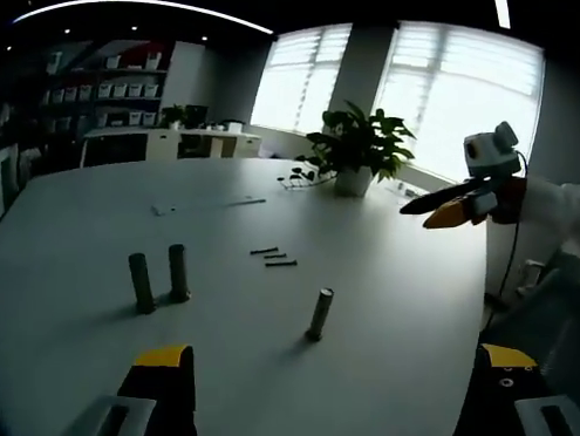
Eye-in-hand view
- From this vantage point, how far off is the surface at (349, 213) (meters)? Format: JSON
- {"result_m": 0.714}
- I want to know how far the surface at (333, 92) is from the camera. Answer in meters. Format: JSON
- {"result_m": 2.888}
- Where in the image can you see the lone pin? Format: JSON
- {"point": [319, 314]}
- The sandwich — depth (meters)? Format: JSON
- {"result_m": null}
